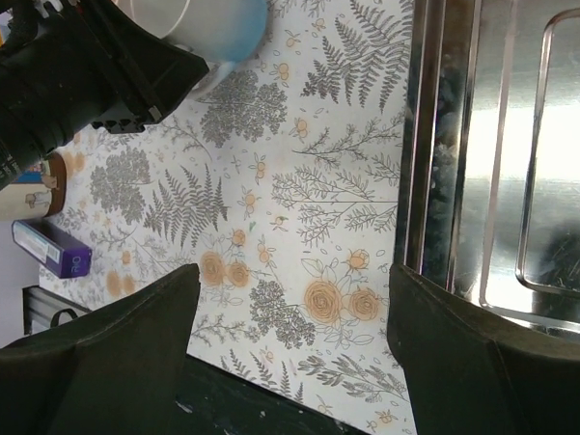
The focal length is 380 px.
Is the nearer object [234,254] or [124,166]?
[234,254]

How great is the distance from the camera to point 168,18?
0.34 m

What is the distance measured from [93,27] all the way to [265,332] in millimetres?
299

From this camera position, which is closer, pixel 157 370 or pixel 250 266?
pixel 157 370

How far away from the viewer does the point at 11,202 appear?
57.2 cm

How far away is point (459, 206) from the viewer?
275 millimetres

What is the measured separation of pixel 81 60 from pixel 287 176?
0.620 feet

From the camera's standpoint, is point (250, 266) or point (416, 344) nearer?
point (416, 344)

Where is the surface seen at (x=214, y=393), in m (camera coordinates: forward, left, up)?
(0.442, 0.088, -0.206)

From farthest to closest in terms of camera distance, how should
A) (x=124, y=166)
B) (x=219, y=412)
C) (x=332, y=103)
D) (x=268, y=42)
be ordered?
(x=124, y=166) > (x=219, y=412) > (x=268, y=42) > (x=332, y=103)

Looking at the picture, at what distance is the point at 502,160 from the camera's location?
0.26 meters

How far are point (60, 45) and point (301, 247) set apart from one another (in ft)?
0.78

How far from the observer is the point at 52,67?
0.757 feet

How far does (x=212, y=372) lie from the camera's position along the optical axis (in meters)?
0.44

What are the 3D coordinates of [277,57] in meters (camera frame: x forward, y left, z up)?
(0.366, 0.012, 0.154)

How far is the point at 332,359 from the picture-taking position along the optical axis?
34.5cm

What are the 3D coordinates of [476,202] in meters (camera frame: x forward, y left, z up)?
(0.268, -0.133, 0.011)

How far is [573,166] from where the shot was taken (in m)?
0.23

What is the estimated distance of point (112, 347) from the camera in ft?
0.27

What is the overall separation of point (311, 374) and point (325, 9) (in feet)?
1.10

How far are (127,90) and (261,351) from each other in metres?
0.28

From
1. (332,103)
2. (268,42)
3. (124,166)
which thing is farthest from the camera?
(124,166)

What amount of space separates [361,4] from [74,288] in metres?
0.60
